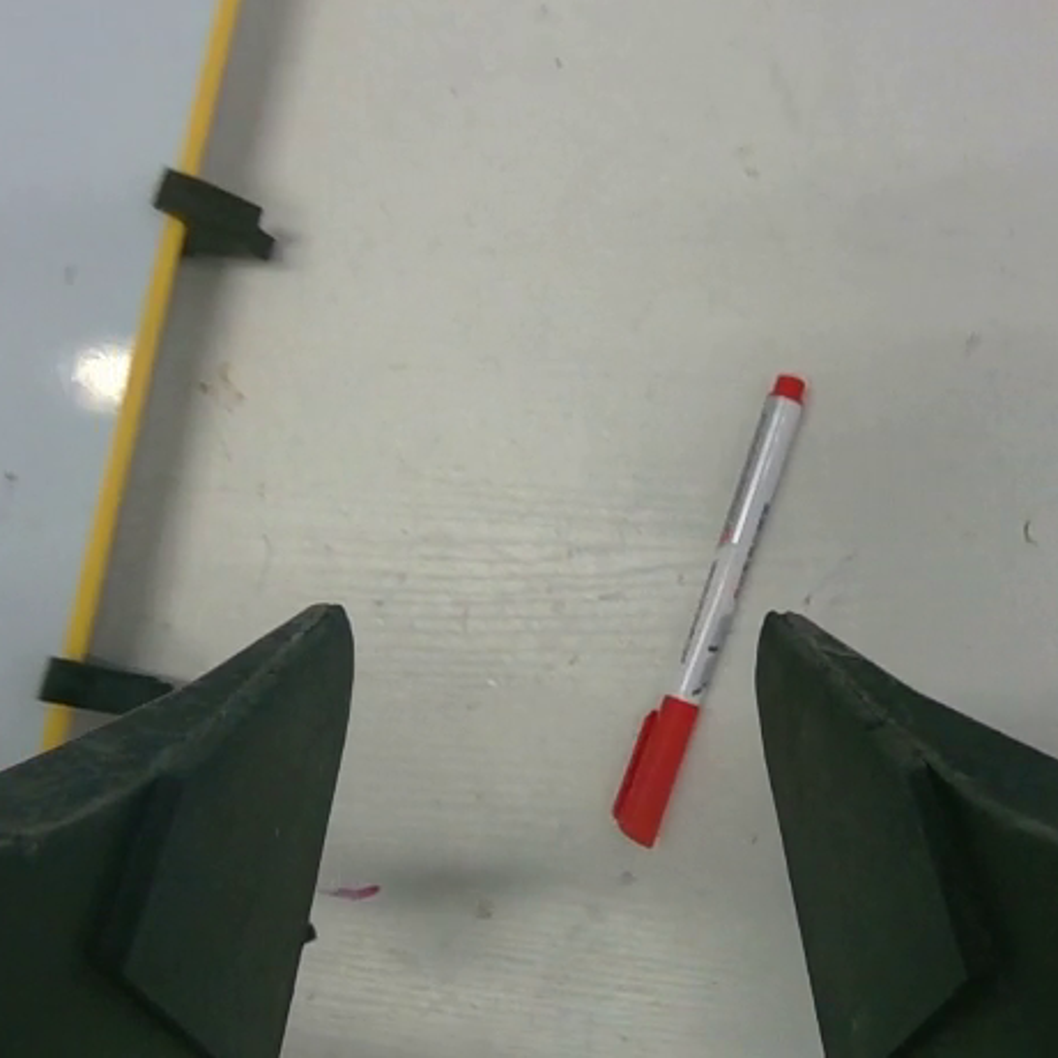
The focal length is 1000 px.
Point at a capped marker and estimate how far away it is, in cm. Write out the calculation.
Position in the image: (718, 610)
Endpoints: (629, 839), (789, 375)
Apparent size = √((789 - 629)² + (839 - 375)²) = 491 px
True size ≈ 14.2 cm
Distance = focal length × true size / apparent size = 1000 × 14.2 / 491 = 28.9 cm
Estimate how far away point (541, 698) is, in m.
0.300
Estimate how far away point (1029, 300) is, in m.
0.296
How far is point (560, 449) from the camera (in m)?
0.311
